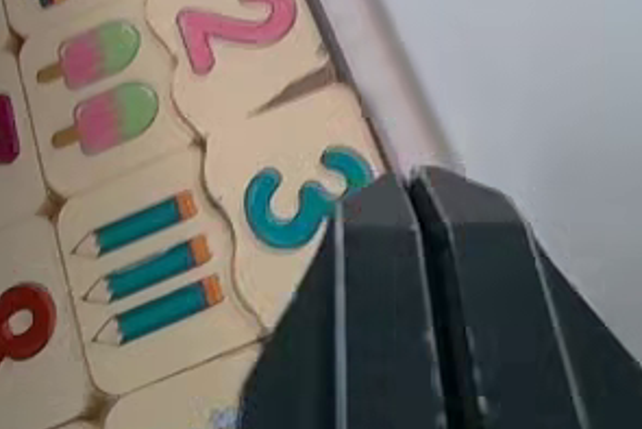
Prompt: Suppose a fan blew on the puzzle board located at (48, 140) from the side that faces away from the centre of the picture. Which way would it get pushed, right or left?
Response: right

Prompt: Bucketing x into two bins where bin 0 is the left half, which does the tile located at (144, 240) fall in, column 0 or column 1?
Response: column 0

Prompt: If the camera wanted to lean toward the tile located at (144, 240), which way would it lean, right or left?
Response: left

